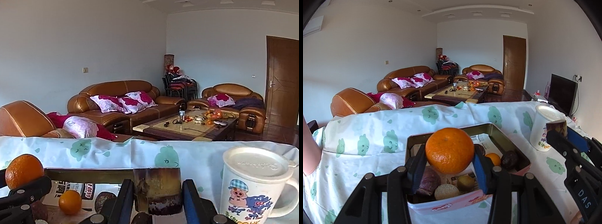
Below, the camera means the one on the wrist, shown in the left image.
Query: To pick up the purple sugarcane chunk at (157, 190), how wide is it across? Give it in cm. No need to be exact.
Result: Approximately 3 centimeters.
